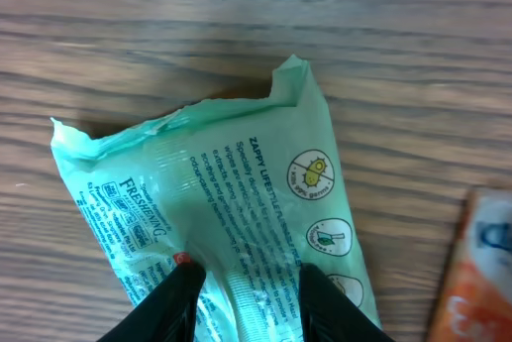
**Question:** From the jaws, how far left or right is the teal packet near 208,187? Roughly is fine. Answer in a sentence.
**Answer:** To be in line with the teal packet near 208,187, the fingertips should slide 12 millimeters to the left.

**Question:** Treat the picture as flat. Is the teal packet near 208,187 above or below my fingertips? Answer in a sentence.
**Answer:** The teal packet near 208,187 appears above the fingertips in the picture.

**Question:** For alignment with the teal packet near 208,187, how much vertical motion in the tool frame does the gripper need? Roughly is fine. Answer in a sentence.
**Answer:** To bring the jaws onto the teal packet near 208,187 vertically in the wrist view, the gripper should travel 27 millimeters up.

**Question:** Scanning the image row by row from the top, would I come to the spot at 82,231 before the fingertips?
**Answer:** Yes.

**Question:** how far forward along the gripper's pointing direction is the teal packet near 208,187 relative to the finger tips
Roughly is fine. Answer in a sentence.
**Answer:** Along the tool axis, the teal packet near 208,187 sits beyond the tool tip by 7 millimeters.

